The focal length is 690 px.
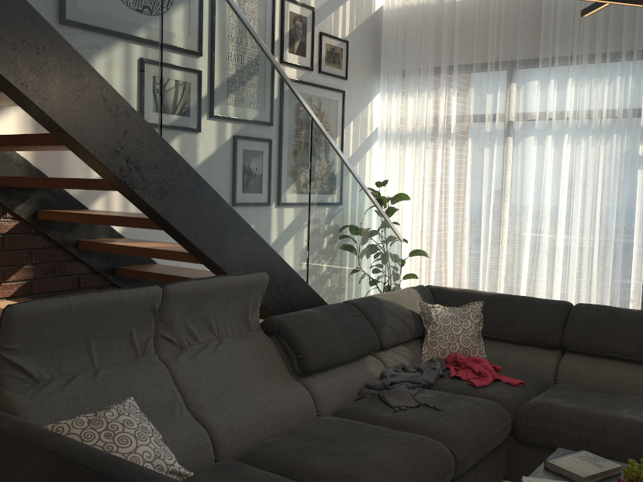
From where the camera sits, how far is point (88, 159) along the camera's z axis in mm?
2602

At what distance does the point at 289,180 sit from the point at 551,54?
2.93 metres

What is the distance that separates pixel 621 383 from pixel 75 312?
8.96 ft

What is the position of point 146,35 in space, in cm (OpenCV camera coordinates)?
(-70, -83, 277)

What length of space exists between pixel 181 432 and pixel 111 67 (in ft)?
4.59

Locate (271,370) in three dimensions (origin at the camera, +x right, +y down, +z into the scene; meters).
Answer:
(-0.23, 0.58, 3.07)

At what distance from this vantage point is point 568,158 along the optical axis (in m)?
5.37

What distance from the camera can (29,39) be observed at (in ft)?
7.62

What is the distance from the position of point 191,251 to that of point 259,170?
22.3 inches

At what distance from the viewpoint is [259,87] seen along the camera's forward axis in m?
3.35

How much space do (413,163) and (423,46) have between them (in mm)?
1019

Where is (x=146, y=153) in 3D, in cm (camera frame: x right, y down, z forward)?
(-70, -35, 276)

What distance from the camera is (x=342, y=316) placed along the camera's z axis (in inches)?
139

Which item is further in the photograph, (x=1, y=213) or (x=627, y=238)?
(x=627, y=238)

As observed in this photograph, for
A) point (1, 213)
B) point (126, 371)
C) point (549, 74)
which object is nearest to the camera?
point (126, 371)

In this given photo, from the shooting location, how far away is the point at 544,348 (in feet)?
12.8

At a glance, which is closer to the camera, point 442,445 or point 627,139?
point 442,445

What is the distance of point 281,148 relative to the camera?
3.52m

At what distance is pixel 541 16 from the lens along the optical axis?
5587 millimetres

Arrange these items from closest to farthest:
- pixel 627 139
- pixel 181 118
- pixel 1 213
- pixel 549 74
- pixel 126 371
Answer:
pixel 126 371 → pixel 181 118 → pixel 1 213 → pixel 627 139 → pixel 549 74

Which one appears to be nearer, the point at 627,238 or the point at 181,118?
the point at 181,118

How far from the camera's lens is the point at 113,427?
220cm

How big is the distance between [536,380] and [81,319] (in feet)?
7.82
